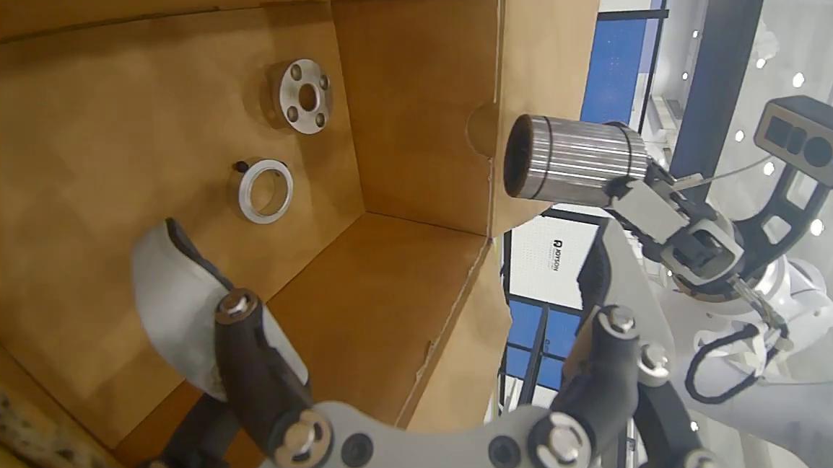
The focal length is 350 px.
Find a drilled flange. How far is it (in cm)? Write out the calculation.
Pixel: (302, 97)
Edge pixels: (302, 59), (302, 133)
Size in pixels = 133 - 59 = 74 px
True size ≈ 5.4 cm
Depth = focal length · true size / size in pixels = 350 · 5.4 / 74 = 25.5 cm
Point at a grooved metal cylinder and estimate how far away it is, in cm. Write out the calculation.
Pixel: (571, 159)
Edge pixels: (574, 204), (581, 122)
Size in pixels = √((581 - 574)² + (204 - 122)²) = 82 px
True size ≈ 4.9 cm
Depth = focal length · true size / size in pixels = 350 · 4.9 / 82 = 20.9 cm
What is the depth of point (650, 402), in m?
0.074
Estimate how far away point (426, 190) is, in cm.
35.5
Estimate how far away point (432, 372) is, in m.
0.230
